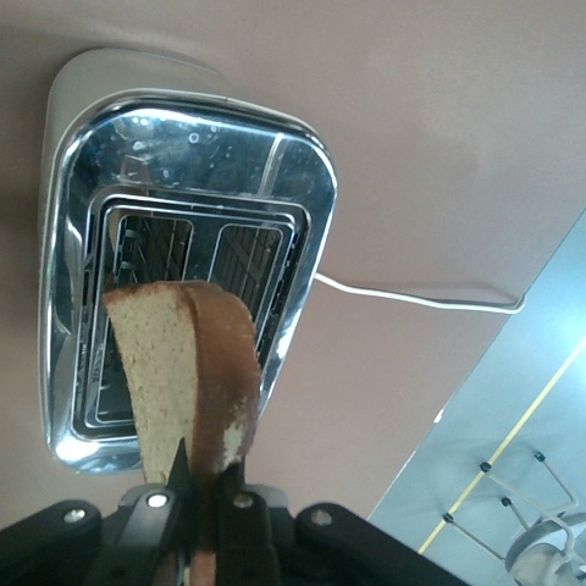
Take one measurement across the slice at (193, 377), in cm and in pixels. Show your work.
Real size: about 6.3 cm
Edges: (171, 283), (217, 474)
Size in pixels = sqrt((217 - 171)^2 + (474 - 283)^2) = 196 px
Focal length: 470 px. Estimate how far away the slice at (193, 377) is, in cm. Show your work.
Distance = focal length * real size / size in pixels = 470 * 6.3 / 196 = 15.1 cm
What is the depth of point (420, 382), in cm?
72.4
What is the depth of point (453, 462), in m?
2.863
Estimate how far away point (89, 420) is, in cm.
29.3
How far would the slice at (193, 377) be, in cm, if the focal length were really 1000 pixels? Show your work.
Distance = focal length * real size / size in pixels = 1000 * 6.3 / 196 = 32.1 cm
